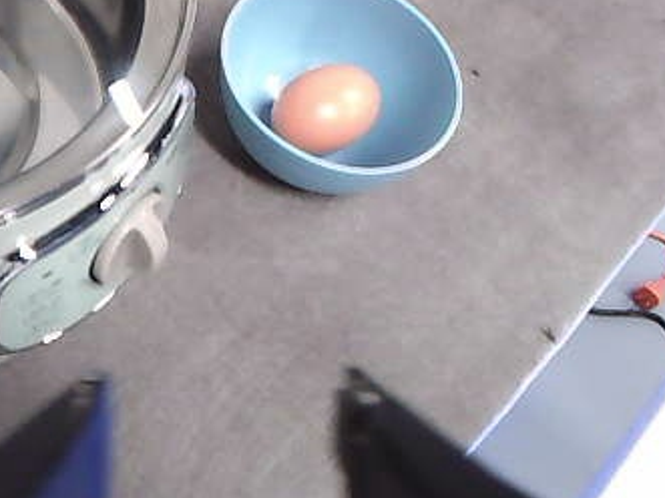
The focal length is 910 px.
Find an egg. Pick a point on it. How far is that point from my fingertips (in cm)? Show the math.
Where the fingertips would meet: pixel (223, 400), depth ≈ 13.3 cm
Egg: pixel (326, 109), depth ≈ 42.5 cm
Ahead = object depth - fingertip depth = 42.5 - 13.3 = 29.2 cm
Right of the fingertips ≈ 4.8 cm
Down from the fingertips ≈ -7.7 cm
Total distance = √(ahead² + right² + down²) = √(29.2² + 4.8² + (-7.7)²) = 30.6 cm
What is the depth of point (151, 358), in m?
0.398
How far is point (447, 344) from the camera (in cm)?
43.1
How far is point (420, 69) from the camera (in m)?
0.440
